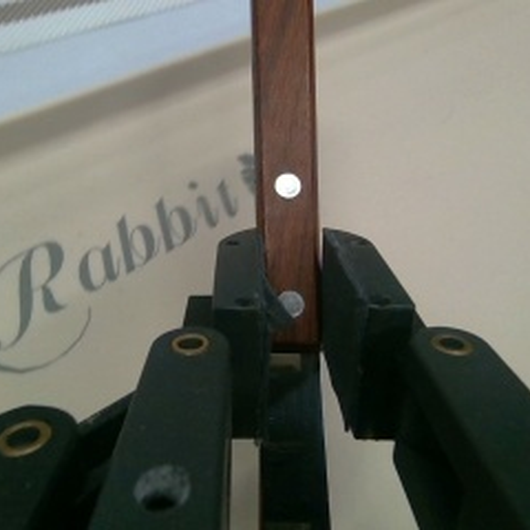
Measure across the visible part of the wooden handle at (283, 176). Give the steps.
Actual size ≈ 1.2 cm
Opposite edges: (258, 177), (315, 175)
Apparent size = √((315 − 258)² + (177 − 175)²) = 57 px
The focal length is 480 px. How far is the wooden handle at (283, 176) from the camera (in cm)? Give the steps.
Depth = focal length × actual size ÷ apparent size = 480 × 1.2 ÷ 57 = 10.1 cm
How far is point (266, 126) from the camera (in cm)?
10.4
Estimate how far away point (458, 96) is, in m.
0.209
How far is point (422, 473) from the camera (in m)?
0.070
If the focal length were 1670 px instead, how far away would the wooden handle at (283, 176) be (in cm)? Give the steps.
Depth = focal length × actual size ÷ apparent size = 1670 × 1.2 ÷ 57 = 35.2 cm
